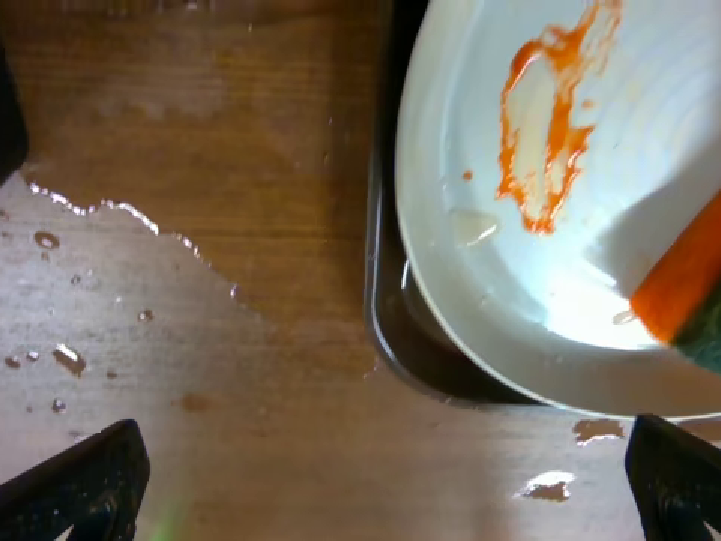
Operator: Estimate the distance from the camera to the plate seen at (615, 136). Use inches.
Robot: That's 5.3 inches.
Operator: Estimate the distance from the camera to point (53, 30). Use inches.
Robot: That's 5.2 inches.
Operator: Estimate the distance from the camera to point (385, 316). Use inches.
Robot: That's 6.5 inches.
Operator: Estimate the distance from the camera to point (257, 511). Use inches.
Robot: That's 9.5 inches.
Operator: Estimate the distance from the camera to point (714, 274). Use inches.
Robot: That's 5.3 inches.
